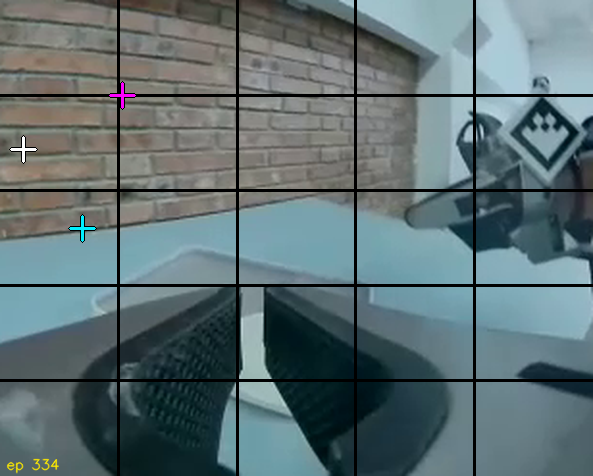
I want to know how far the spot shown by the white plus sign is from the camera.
42.5 centimetres
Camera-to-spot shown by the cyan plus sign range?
56.6 centimetres
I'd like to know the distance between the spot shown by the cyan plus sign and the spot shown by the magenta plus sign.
32.7 centimetres
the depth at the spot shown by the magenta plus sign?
52.7 centimetres
